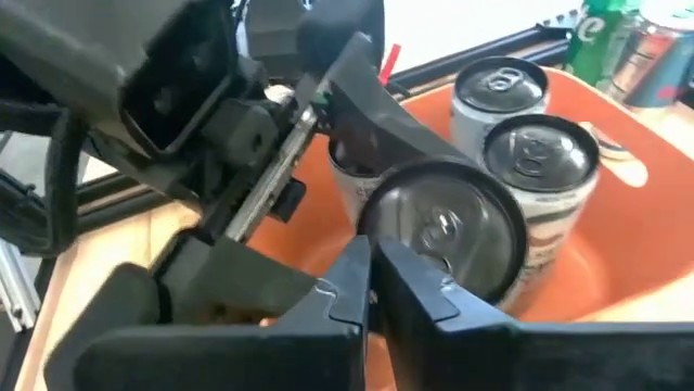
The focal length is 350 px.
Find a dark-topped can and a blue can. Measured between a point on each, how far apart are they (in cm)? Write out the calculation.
Dark-topped can: pixel (502, 85), depth ≈ 21.1 cm
Blue can: pixel (652, 72), depth ≈ 27.4 cm
Offset in the image plane ≈ 14.9 cm
Depth offset = 27.4 − 21.1 = 6.3 cm
Distance = √(offset in the image plane² + depth offset²) = √(14.9² + 6.3²) = 16.2 cm
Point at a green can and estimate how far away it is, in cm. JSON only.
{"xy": [589, 39], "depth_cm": 34.9}
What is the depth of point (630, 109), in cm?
30.1
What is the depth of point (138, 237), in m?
0.412
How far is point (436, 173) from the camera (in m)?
0.130
